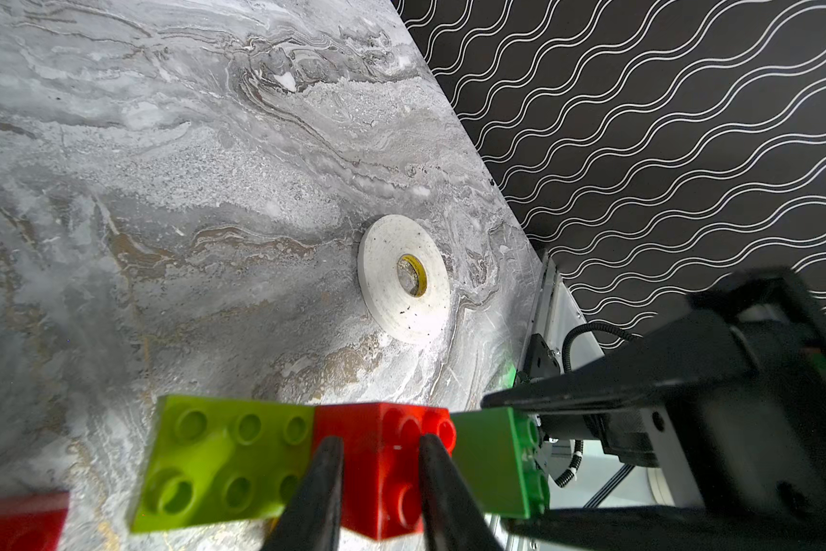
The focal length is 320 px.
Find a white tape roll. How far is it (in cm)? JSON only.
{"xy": [411, 313], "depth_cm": 30.0}
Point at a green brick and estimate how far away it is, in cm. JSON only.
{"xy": [232, 449], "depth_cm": 9.8}
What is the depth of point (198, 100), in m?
0.23
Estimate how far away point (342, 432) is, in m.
0.10
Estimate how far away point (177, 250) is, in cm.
19.4
